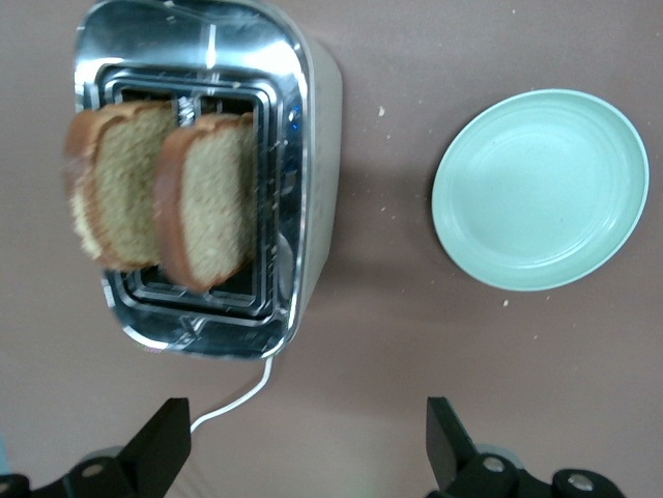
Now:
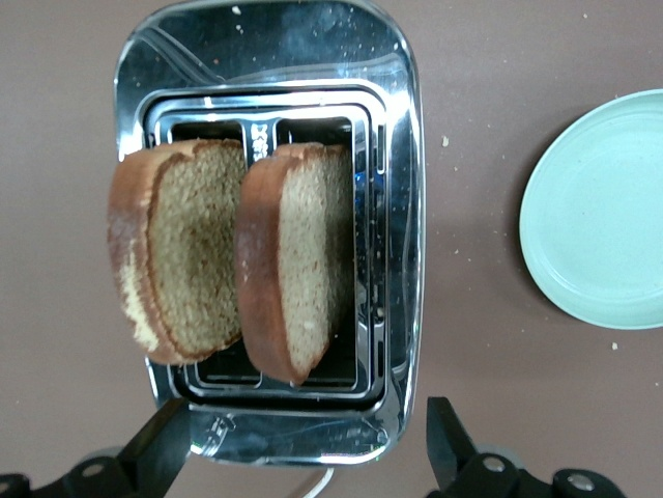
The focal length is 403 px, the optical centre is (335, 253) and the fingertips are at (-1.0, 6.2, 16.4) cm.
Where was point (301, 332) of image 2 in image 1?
[204, 256]
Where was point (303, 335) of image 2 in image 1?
[206, 259]
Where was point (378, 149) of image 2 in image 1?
[274, 127]
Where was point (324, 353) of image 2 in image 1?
[232, 275]
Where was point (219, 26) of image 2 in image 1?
[154, 15]
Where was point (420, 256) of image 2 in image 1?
[304, 210]
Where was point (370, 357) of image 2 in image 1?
[265, 281]
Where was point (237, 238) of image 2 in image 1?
[155, 184]
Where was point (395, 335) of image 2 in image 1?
[283, 267]
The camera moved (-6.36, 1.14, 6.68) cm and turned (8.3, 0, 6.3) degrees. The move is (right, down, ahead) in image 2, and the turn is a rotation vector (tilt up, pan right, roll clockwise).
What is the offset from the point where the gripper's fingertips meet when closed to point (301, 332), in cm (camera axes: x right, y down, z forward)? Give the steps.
In image 1: (204, 256)
Lens distortion: small
Without the rotation = (204, 256) rotated by (-8.3, 0, -6.3) degrees = (207, 329)
Disparity in x = 207 − 301 = -94 px
Pixels from centre = 207 − 335 = -128 px
Depth = (focal length × move right − pixels from centre × move ahead) / disparity = (403 × (-6.36) − (-128) × 6.68) / (-94) = (-2563.08 − (-855.04)) / (-94) = -1708.04 / (-94) = 18.2 cm
Right of the camera = (x − centre x) × depth / focal length = (301 − 335) × 18.2 / 403 = -1.5 cm
Down from the camera = (y − centre y) × depth / focal length = (332 − 253) × 18.2 / 403 = 3.6 cm
Offset = (right, down, depth) − fingertips = (-1.5, 3.6, 18.2) − (-1.0, 6.2, 16.4) = (-0.5, -2.6, 1.8) cm
Between the fingers? no
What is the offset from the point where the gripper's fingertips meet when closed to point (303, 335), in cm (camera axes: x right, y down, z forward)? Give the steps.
In image 1: (206, 259)
Lens distortion: small
Without the rotation = (206, 259) rotated by (-8.3, 0, -6.3) degrees = (209, 332)
Disparity in x = 209 − 303 = -94 px
Pixels from centre = 209 − 335 = -126 px
Depth = (focal length × move right − pixels from centre × move ahead) / disparity = (403 × (-6.36) − (-126) × 6.68) / (-94) = (-2563.08 − (-841.68)) / (-94) = -1721.4 / (-94) = 18.3 cm
Right of the camera = (x − centre x) × depth / focal length = (303 − 335) × 18.3 / 403 = -1.5 cm
Down from the camera = (y − centre y) × depth / focal length = (335 − 253) × 18.3 / 403 = 3.7 cm
Offset = (right, down, depth) − fingertips = (-1.5, 3.7, 18.3) − (-1.0, 6.2, 16.4) = (-0.5, -2.5, 1.9) cm
Between the fingers? no
